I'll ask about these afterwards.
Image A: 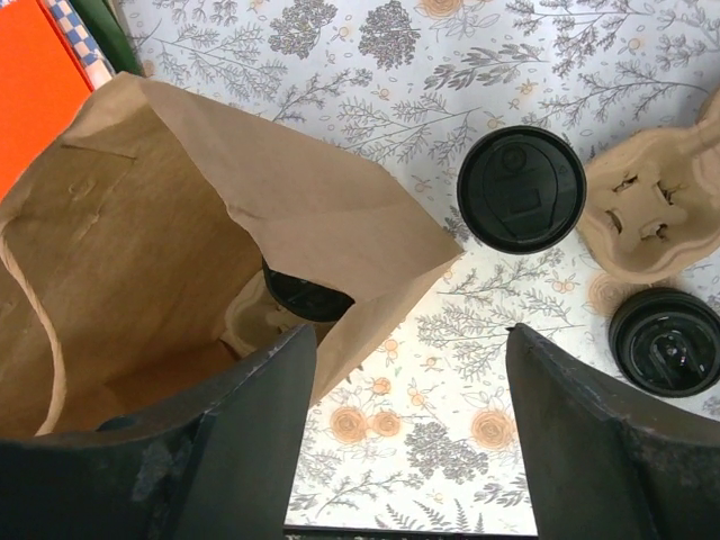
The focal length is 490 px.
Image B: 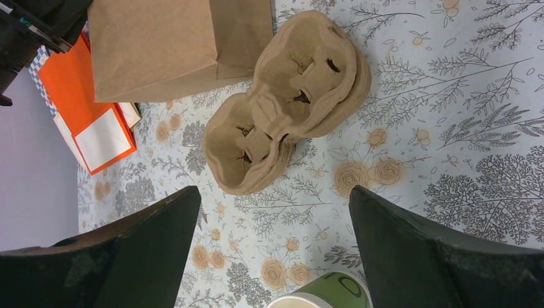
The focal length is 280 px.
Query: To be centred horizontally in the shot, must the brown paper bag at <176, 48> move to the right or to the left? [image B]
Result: right
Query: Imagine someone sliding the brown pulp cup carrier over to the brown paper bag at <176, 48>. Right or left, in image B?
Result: left
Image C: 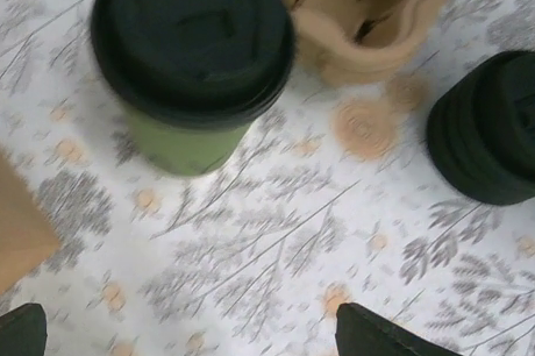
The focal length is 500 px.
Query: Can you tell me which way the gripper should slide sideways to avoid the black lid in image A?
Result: left
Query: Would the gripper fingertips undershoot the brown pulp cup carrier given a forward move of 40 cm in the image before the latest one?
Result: no
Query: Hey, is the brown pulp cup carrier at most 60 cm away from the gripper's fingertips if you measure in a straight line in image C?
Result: yes
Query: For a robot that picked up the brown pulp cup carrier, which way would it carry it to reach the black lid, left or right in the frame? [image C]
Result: left
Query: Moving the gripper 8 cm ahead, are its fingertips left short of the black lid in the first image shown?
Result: yes
